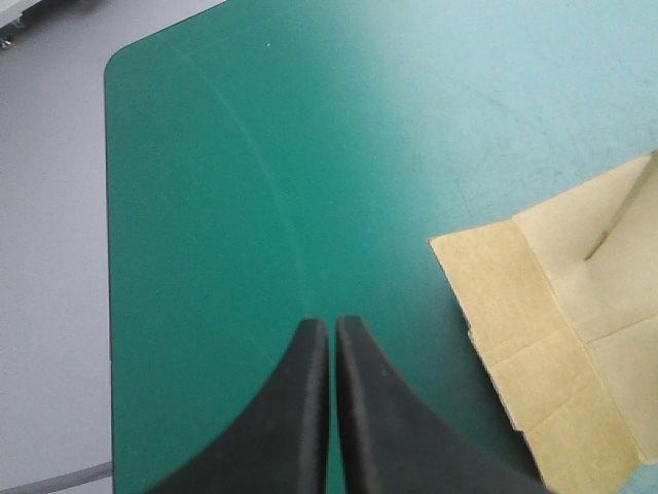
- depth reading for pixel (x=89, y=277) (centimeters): 159.0
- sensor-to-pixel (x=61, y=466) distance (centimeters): 138.4
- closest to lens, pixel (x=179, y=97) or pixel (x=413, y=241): pixel (x=413, y=241)
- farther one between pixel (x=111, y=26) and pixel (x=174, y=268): pixel (x=111, y=26)
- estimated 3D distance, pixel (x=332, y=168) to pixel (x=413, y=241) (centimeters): 10.7
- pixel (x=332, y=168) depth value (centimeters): 47.7
